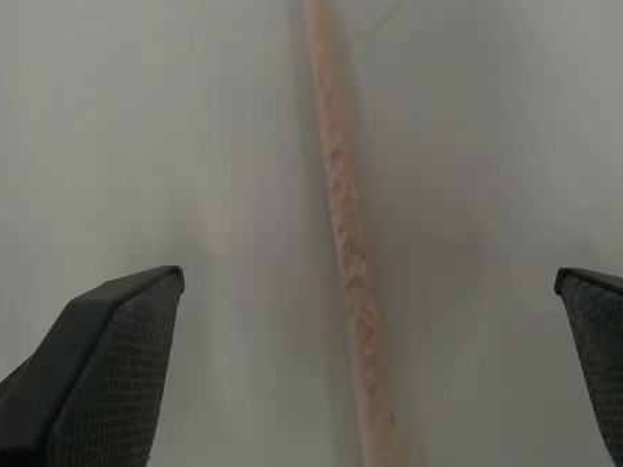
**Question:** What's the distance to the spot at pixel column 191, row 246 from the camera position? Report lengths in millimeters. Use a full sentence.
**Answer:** The z-distance from the camera to the spot at pixel column 191, row 246 is 118 millimetres.

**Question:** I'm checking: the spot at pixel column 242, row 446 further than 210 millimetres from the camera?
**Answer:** no

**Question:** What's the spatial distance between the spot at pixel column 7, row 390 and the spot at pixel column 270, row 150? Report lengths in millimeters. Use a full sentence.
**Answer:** The spot at pixel column 7, row 390 and the spot at pixel column 270, row 150 are 77 millimetres apart.

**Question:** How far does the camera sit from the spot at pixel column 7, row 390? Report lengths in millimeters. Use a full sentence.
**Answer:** From the lens, the spot at pixel column 7, row 390 is about 63 millimetres away.

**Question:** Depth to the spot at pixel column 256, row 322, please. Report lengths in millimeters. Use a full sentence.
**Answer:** The camera's distance to the spot at pixel column 256, row 322 comes out to 111 millimetres.

